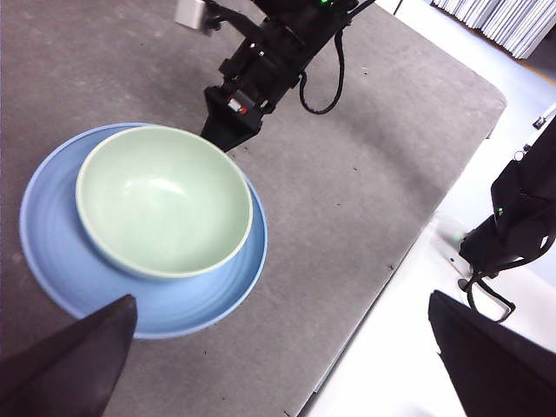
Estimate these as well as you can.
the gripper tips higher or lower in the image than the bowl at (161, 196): lower
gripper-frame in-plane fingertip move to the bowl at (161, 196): left 0.117 meters, down 0.049 meters
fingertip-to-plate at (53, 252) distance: 0.262 meters
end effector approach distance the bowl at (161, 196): 0.248 meters
